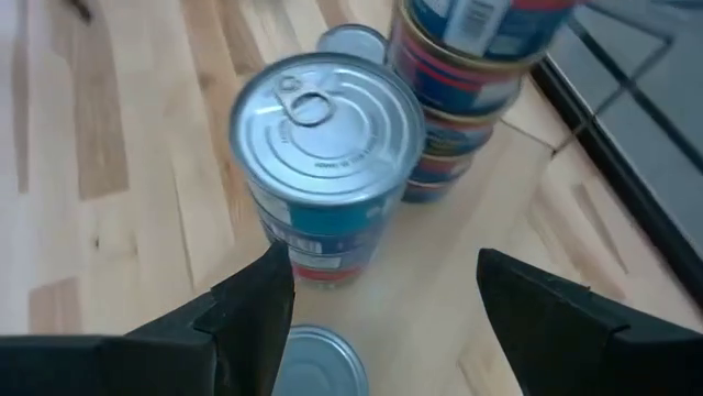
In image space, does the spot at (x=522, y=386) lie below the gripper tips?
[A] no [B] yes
[B]
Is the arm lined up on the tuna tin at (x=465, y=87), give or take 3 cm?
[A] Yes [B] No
[B]
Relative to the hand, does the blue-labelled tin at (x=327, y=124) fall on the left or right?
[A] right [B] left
[B]
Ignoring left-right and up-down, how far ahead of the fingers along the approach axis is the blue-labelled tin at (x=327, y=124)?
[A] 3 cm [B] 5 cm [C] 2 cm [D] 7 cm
[D]
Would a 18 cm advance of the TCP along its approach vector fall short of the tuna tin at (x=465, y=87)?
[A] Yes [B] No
[B]
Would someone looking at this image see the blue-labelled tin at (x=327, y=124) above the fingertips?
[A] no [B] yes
[B]
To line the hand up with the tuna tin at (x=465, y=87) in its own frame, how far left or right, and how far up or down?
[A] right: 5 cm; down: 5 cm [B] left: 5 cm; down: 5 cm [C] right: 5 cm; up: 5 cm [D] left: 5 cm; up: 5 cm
[C]
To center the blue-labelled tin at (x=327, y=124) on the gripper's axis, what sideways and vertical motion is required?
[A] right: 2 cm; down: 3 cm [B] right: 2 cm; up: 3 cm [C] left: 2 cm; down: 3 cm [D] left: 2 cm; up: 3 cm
[D]
